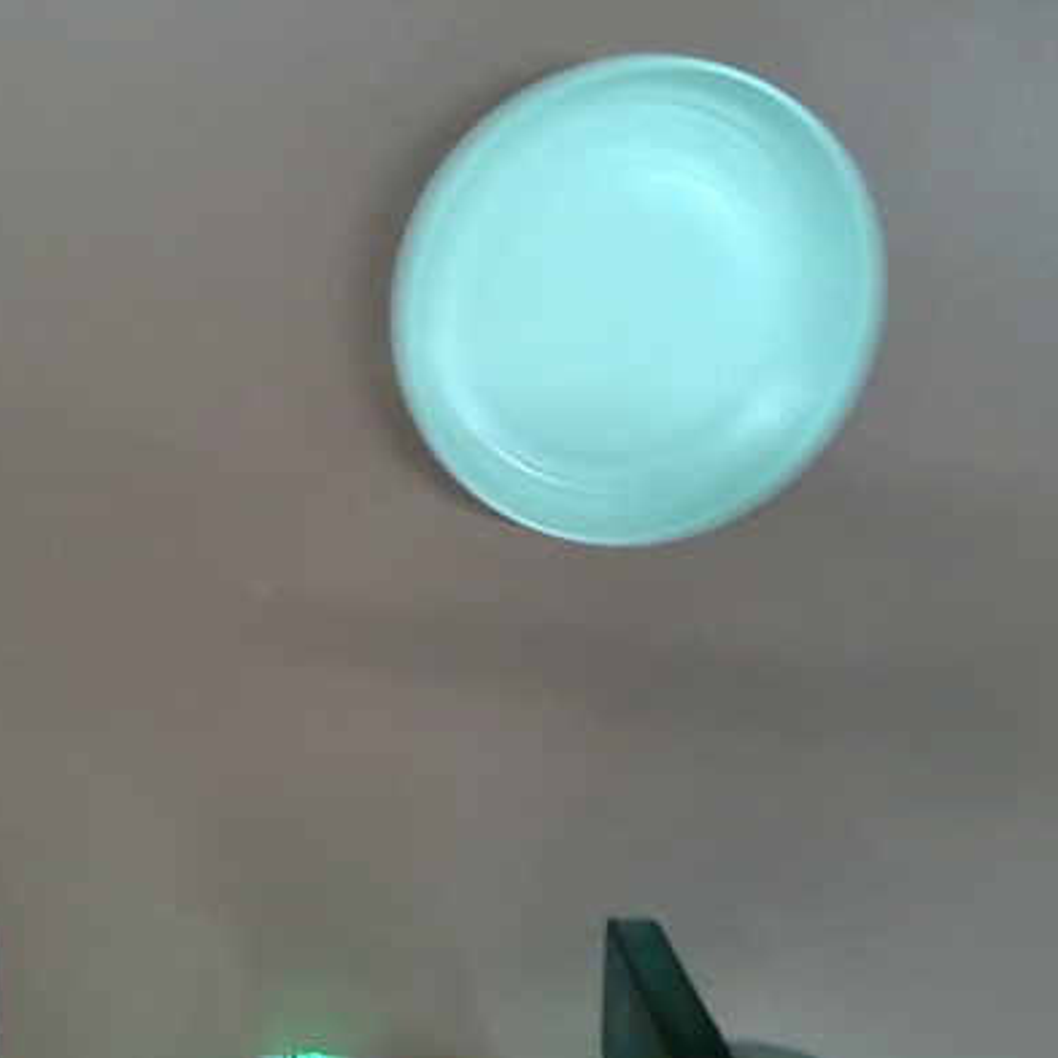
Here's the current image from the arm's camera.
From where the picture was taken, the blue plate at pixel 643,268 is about 441 millimeters away.
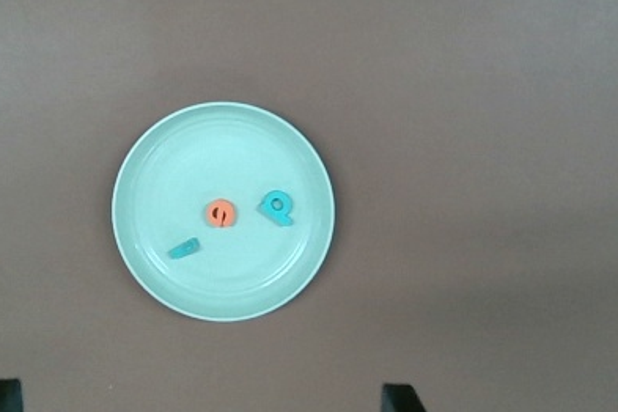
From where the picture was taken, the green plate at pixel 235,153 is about 557 millimeters away.
